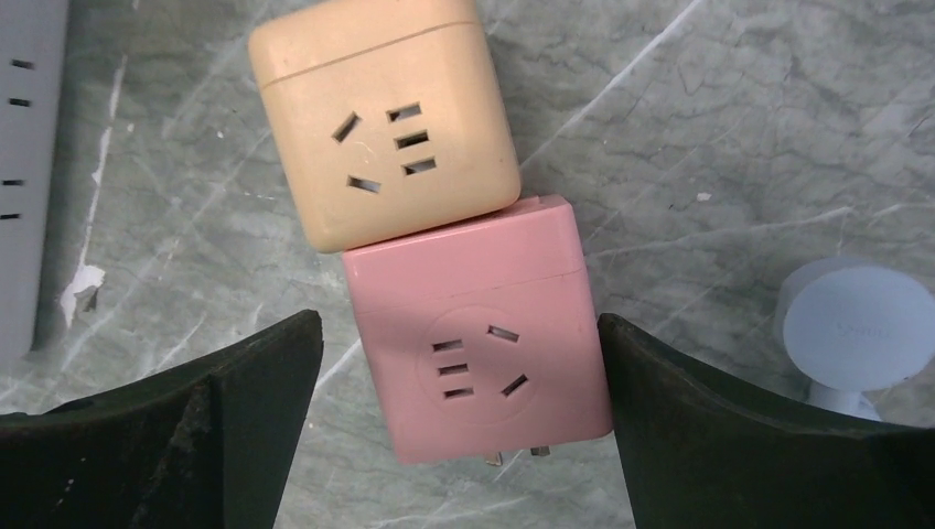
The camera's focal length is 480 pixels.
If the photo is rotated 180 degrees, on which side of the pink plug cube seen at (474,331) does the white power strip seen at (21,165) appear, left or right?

right

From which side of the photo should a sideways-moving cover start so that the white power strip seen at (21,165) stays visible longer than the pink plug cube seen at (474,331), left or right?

right

